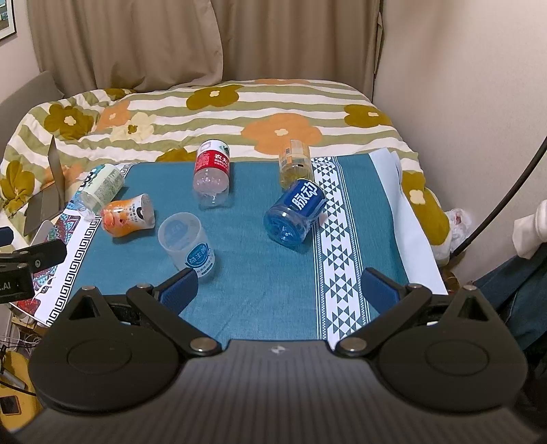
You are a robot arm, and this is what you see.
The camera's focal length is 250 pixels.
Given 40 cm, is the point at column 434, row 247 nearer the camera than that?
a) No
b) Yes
a)
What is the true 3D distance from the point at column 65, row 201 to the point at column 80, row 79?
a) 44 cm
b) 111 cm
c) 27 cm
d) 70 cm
b)
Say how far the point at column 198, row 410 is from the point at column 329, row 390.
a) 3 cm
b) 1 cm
a)
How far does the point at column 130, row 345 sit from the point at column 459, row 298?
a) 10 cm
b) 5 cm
a)
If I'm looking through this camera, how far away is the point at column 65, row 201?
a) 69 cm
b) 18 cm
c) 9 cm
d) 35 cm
a)
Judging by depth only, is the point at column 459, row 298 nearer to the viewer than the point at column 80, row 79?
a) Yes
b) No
a)
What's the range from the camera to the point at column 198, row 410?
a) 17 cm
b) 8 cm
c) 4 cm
c)
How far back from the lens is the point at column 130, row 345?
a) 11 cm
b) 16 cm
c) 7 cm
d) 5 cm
d)
